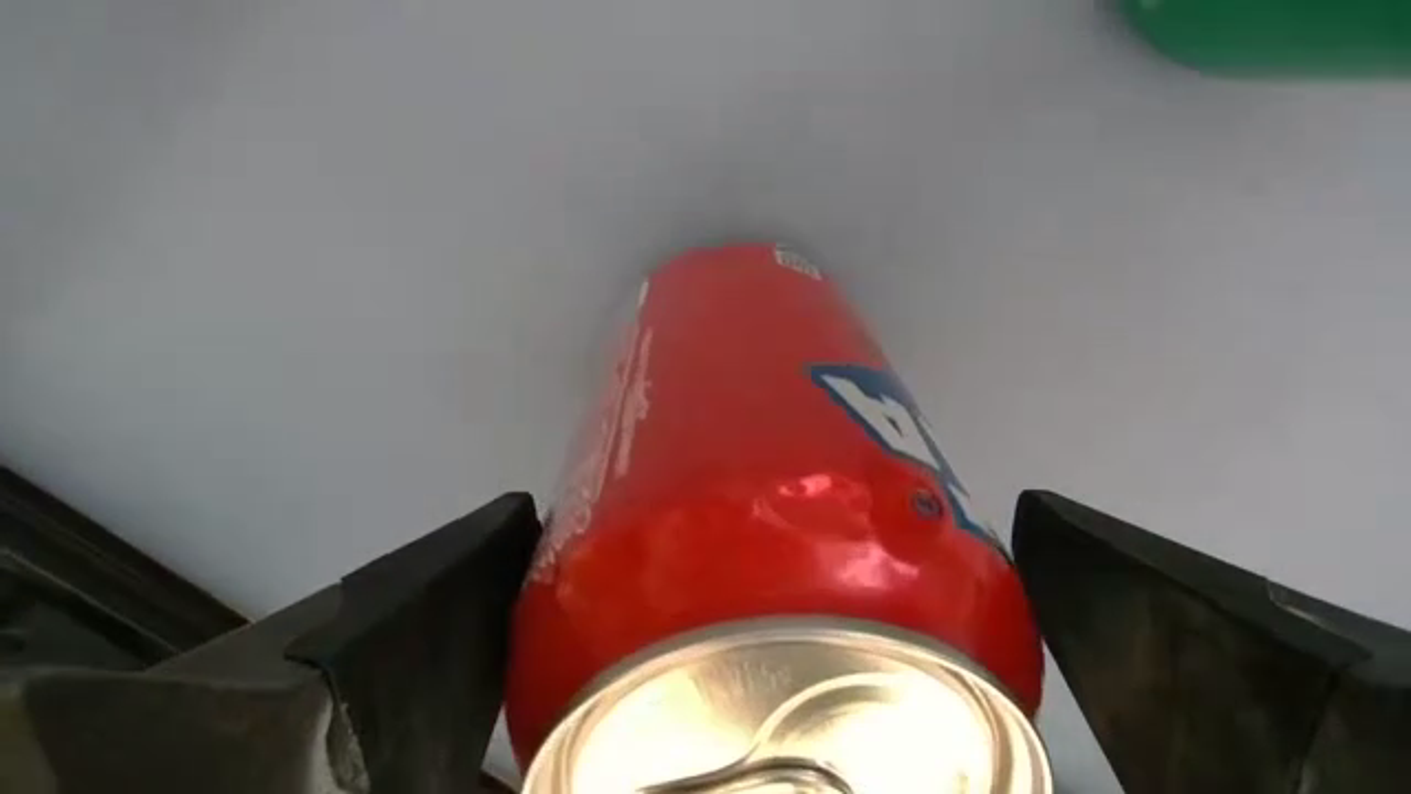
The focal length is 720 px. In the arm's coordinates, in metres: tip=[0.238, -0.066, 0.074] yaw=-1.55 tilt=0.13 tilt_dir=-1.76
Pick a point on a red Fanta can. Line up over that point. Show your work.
Red Fanta can: pixel (770, 508)
Where the gripper would land: (778, 528)
Gap right in the image: about -0.009 m
Gap up in the image: about 0.021 m
Image right, in the arm's axes = (cos(yaw), sin(yaw)) = (cos(-1.55), sin(-1.55)) = (0.021, -1.000)
Image up, in the arm's axes = (-sin(yaw), cos(yaw)) = (1.000, 0.021)
Move = gap right * image right + gap up * image up = -0.009 * (0.021, -1.000) + 0.021 * (1.000, 0.021) = (0.021, 0.009) m
Target = tip + move = (0.238, -0.066) + (0.021, 0.009) = (0.259, -0.057) m
Distance to move = sqrt(0.021^2 + 0.009^2) = 0.023 m
Already lined up (within 0.02 m)? 0.023 >= 0.02, so no
